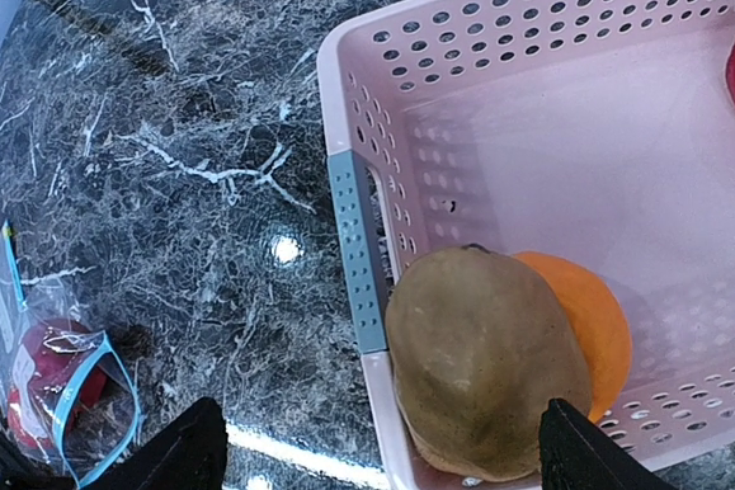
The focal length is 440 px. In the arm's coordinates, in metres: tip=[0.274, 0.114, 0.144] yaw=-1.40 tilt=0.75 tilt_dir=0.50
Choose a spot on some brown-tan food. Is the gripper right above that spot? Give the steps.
Brown-tan food: pixel (483, 342)
Spot straight below the gripper: (412, 404)
Gap right in the image ~ 0.022 m
Gap up in the image ~ 0.020 m
Image right, in the arm's axes = (cos(yaw), sin(yaw)) = (cos(-1.40), sin(-1.40)) = (0.170, -0.985)
Image up, in the arm's axes = (-sin(yaw), cos(yaw)) = (0.985, 0.170)
Move = gap right * image right + gap up * image up = 0.022 * (0.170, -0.985) + 0.020 * (0.985, 0.170) = (0.023, -0.018) m
Goal = tip + move = (0.274, 0.114) + (0.023, -0.018) = (0.297, 0.096) m
Distance to move = sqrt(0.023**2 + (-0.018)**2) = 0.029 m
Lined up (within 0.02 m)? 0.029 >= 0.02, so no
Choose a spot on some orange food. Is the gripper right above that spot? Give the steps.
Orange food: pixel (598, 320)
Spot straight below the gripper: (412, 404)
Gap right in the image ~ 0.064 m
Gap up in the image ~ 0.022 m
Image right, in the arm's axes = (cos(yaw), sin(yaw)) = (cos(-1.40), sin(-1.40)) = (0.170, -0.985)
Image up, in the arm's axes = (-sin(yaw), cos(yaw)) = (0.985, 0.170)
Move = gap right * image right + gap up * image up = 0.064 * (0.170, -0.985) + 0.022 * (0.985, 0.170) = (0.033, -0.059) m
Goal = tip + move = (0.274, 0.114) + (0.033, -0.059) = (0.307, 0.055) m
Distance to move = sqrt(0.033**2 + (-0.059)**2) = 0.068 m
Lined up (within 0.02 m)? 0.068 >= 0.02, so no
